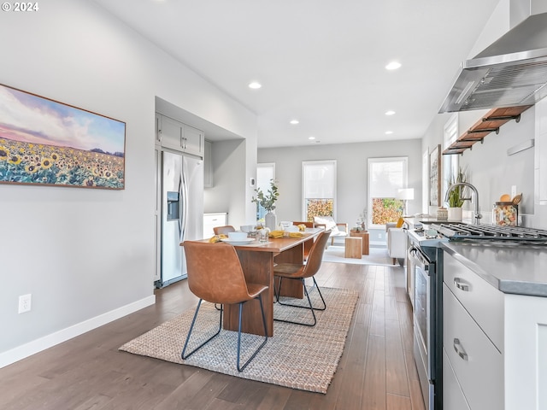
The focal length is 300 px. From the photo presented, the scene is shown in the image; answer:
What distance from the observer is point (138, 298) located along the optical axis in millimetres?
3051

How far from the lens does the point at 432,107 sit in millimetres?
5102

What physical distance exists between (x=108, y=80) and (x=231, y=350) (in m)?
2.55

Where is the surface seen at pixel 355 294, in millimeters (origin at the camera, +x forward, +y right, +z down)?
(3570, 978, 1070)

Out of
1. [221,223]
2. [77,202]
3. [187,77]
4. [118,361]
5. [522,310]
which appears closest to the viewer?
[522,310]

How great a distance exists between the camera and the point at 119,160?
9.15ft

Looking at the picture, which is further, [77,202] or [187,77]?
[187,77]

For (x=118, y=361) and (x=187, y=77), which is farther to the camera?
(x=187, y=77)

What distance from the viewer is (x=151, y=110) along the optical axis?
126 inches

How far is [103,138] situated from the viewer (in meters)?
2.64

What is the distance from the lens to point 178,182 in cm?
407

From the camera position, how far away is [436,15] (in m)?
2.67

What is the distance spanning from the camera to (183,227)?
4.10m

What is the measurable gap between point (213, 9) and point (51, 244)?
7.72 ft

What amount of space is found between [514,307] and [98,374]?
220 centimetres

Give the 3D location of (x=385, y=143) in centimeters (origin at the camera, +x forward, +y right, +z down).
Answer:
(788, 295, -161)

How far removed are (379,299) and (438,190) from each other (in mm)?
2683

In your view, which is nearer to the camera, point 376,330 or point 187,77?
point 376,330

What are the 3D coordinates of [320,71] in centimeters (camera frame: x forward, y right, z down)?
(380, 59, -170)

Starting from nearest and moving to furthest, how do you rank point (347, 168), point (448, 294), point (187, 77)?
1. point (448, 294)
2. point (187, 77)
3. point (347, 168)

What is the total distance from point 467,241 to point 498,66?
82 cm

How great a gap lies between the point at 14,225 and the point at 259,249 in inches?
65.7

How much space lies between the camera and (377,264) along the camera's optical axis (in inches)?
212
